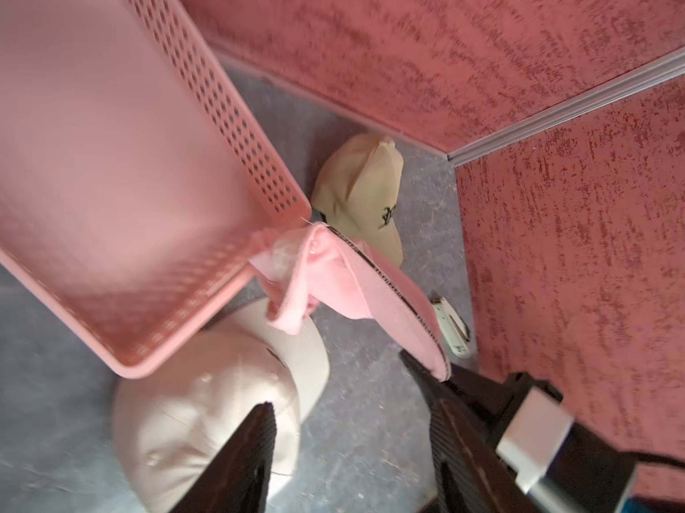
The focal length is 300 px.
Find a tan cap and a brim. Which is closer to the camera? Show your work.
Tan cap: pixel (240, 366), depth: about 28.6 cm
Brim: pixel (301, 351), depth: about 44.1 cm
Comparison: 28.6 < 44.1
Closer to the camera: tan cap
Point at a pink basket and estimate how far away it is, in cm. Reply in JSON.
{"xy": [111, 171], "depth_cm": 31.9}
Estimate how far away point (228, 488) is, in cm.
6.3
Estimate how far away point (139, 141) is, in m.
0.34
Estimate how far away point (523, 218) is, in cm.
76.6
